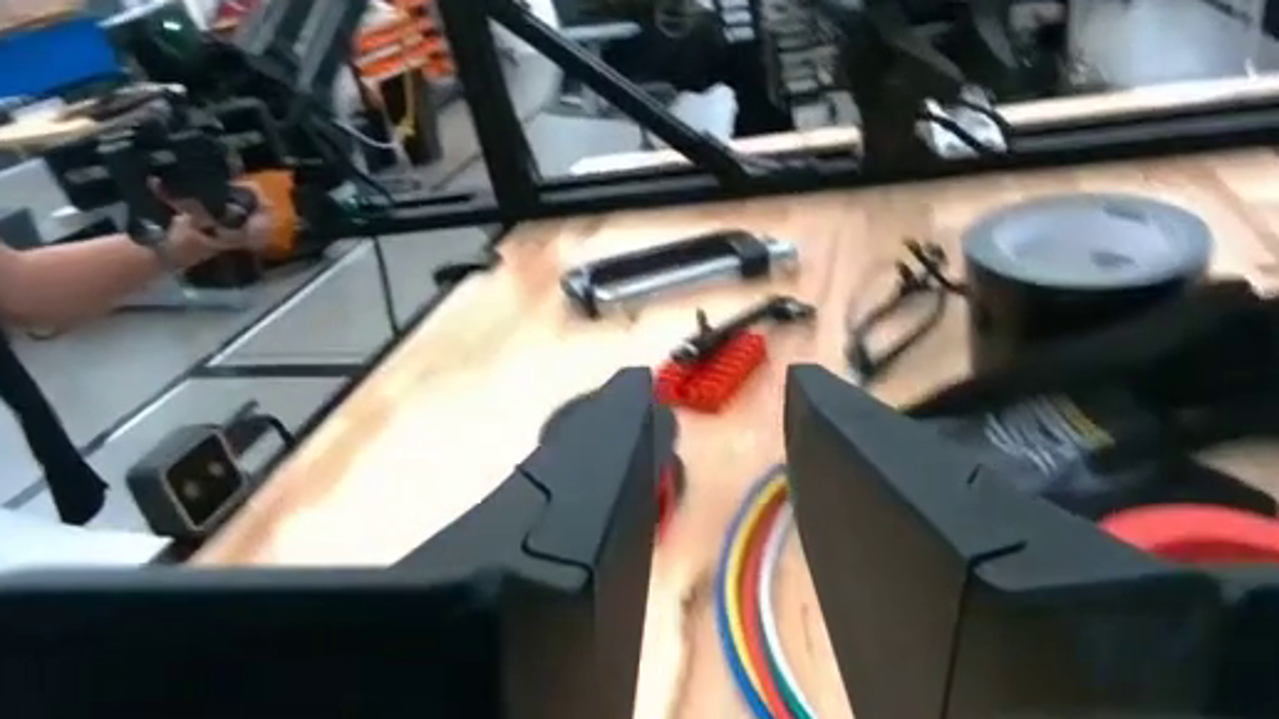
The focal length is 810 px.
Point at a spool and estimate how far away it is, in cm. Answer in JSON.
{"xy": [1094, 239], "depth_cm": 41.8}
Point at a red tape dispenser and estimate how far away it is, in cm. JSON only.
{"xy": [720, 358], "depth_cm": 46.7}
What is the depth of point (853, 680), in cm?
8.1
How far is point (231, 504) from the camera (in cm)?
44.6
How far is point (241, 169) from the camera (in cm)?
78.9
